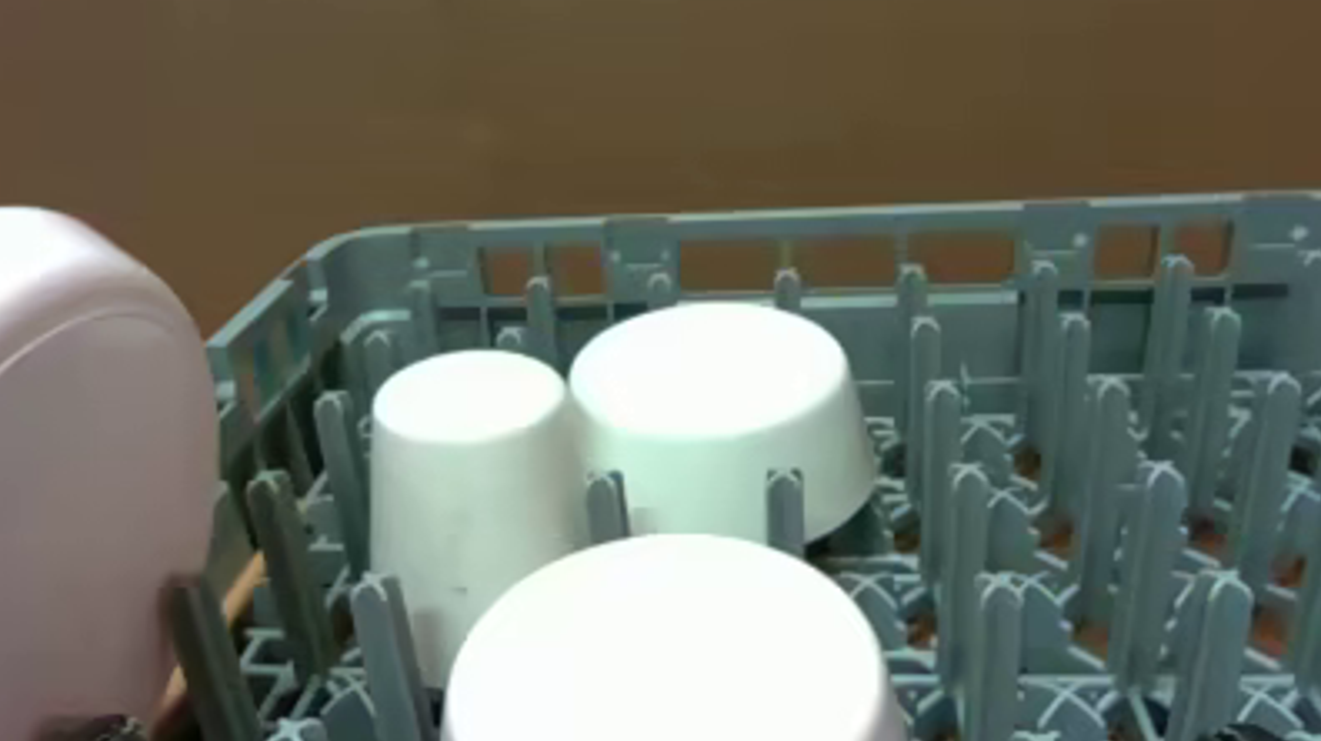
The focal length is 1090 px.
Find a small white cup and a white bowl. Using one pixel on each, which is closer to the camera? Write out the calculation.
Small white cup: pixel (475, 468), depth ≈ 29.9 cm
White bowl: pixel (715, 388), depth ≈ 35.9 cm
Depths: 29.9 < 35.9
Answer: small white cup
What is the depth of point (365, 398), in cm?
51.4
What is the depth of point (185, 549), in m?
0.290
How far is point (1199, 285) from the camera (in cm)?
47.4
